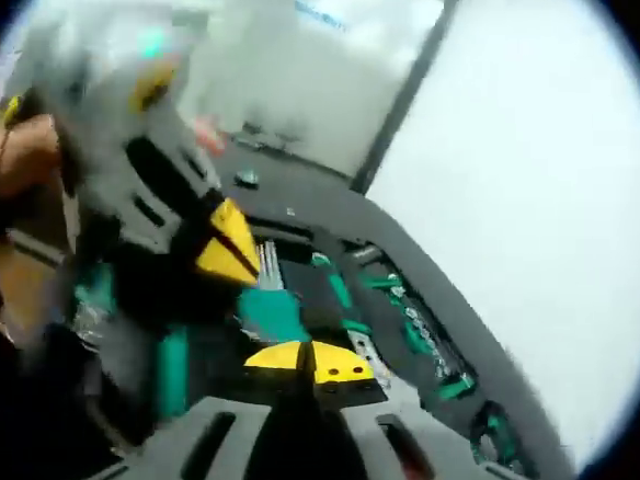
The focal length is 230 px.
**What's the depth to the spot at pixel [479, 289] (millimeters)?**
The depth is 443 millimeters.

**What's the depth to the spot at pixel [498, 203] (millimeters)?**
The depth is 430 millimeters.

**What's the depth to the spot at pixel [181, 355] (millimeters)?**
The depth is 107 millimeters.

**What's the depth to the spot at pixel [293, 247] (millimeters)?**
The depth is 262 millimeters.

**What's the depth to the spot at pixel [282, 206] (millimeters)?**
The depth is 405 millimeters.

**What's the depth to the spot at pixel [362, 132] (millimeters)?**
The depth is 803 millimeters.

